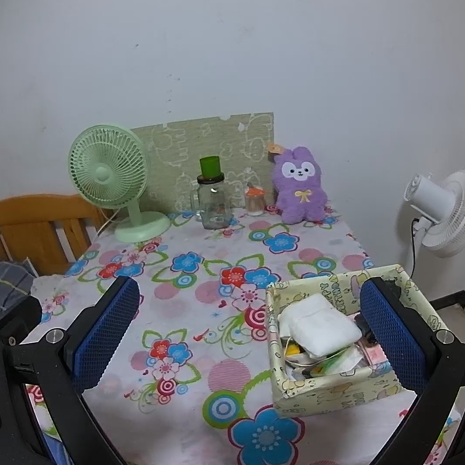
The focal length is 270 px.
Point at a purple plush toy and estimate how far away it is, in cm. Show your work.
Pixel: (302, 200)
Edges: (276, 189), (320, 182)
Apparent size = √((320 - 276)² + (189 - 182)²) = 45 px
Real size ≈ 12.2 cm
Distance from the camera = focal length · real size / apparent size = 270 · 12.2 / 45 = 73.2 cm
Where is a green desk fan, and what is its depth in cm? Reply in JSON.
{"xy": [107, 158], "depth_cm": 55.3}
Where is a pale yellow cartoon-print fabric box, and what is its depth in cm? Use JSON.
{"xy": [327, 394], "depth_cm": 20.2}
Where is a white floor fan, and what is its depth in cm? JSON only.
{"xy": [452, 207], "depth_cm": 64.2}
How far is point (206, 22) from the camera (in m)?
0.640
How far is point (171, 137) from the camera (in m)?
0.771
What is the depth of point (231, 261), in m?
0.570
